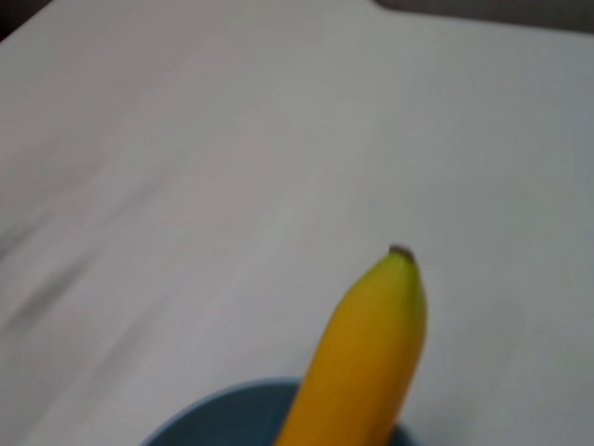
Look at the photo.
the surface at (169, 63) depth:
0.63 m
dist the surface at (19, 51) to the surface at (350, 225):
0.52 m
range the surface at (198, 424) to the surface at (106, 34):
0.55 m
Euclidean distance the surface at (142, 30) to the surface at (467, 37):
0.36 m
